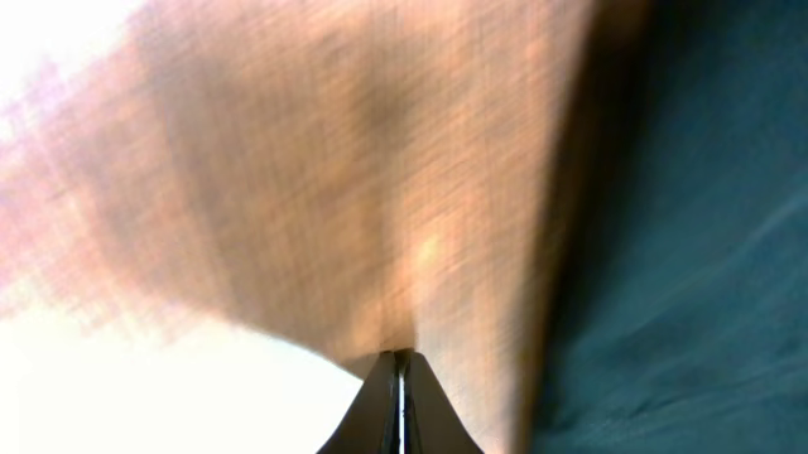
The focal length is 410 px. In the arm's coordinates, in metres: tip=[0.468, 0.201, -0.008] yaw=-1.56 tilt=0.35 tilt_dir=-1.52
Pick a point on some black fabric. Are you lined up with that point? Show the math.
Black fabric: pixel (677, 373)
Where the gripper would land: (392, 354)
Gap right in the image ≈ 0.101 m
Gap up in the image ≈ -0.033 m
Image right, in the arm's axes = (cos(yaw), sin(yaw)) = (cos(-1.56), sin(-1.56)) = (0.011, -1.000)
Image up, in the arm's axes = (-sin(yaw), cos(yaw)) = (1.000, 0.011)
Move = gap right × image right + gap up × image up = 0.101 × (0.011, -1.000) + (-0.033) × (1.000, 0.011) = (-0.032, -0.101) m
Goal = tip + move = (0.468, 0.201) + (-0.032, -0.101) = (0.436, 0.100) m
Distance to move = √((-0.032)² + (-0.101)²) = 0.106 m
Lined up (within 0.02 m)? 0.106 ≥ 0.02, so no
